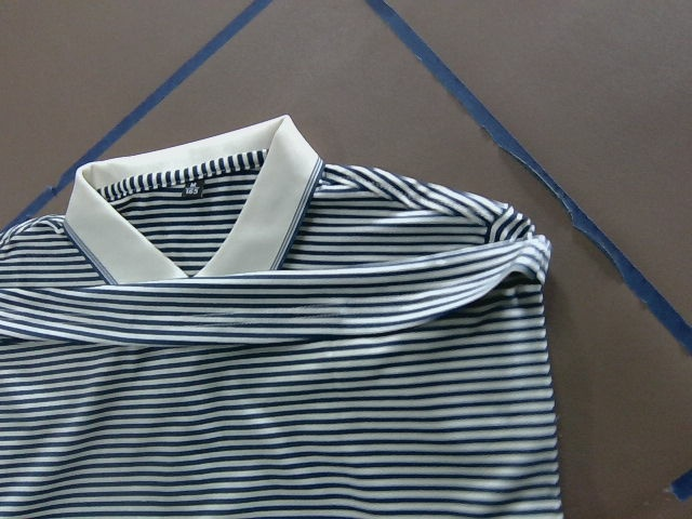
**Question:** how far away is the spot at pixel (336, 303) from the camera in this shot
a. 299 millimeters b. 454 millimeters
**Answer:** a

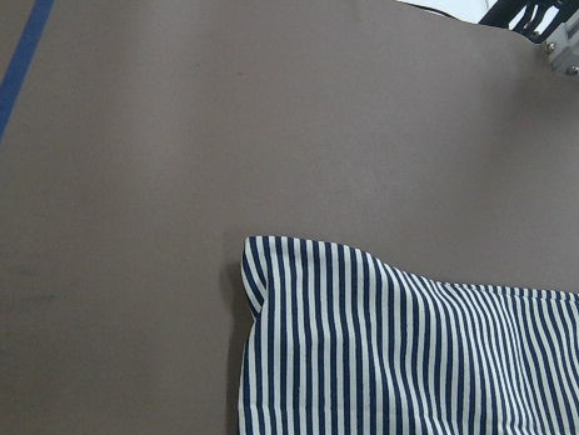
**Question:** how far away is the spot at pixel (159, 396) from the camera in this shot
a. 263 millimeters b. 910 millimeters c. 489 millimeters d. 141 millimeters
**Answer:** a

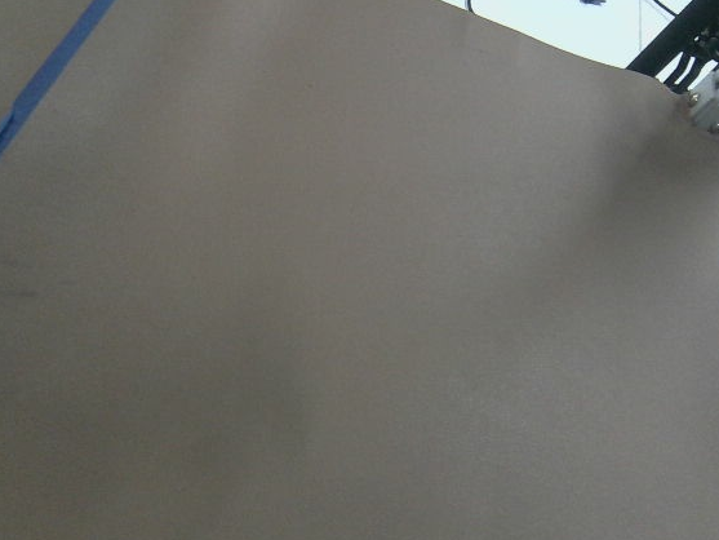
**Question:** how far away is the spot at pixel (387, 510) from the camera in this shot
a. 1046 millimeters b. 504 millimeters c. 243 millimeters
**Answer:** c

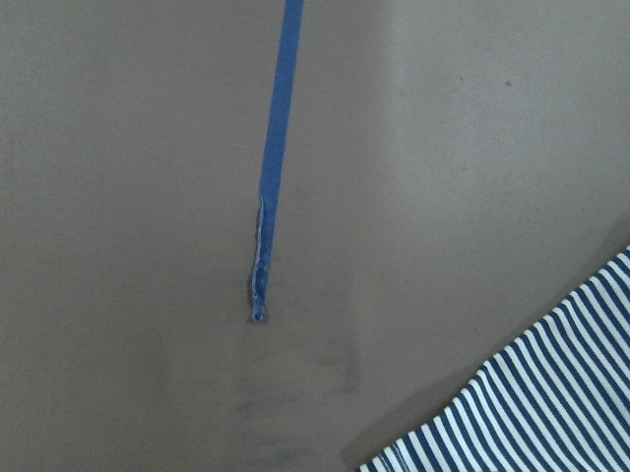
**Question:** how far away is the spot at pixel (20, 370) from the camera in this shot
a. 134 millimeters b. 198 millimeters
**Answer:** b

